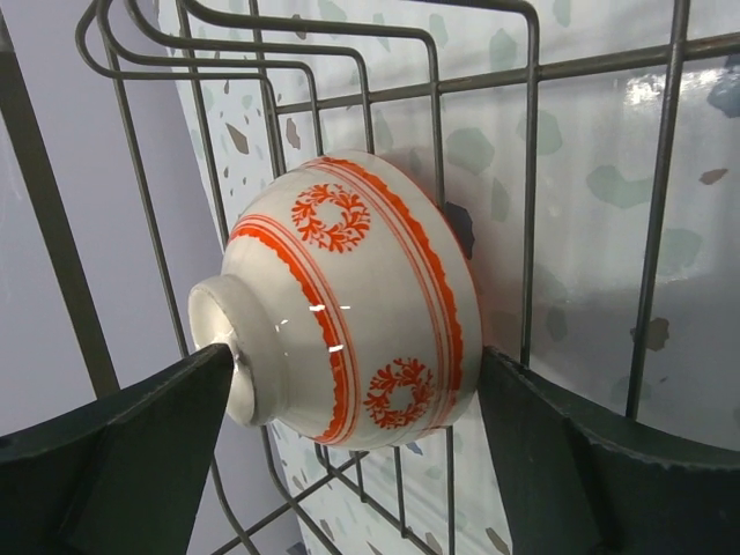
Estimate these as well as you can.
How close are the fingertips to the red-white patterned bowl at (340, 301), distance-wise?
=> 0.031 m
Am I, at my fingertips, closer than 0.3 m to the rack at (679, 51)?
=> yep
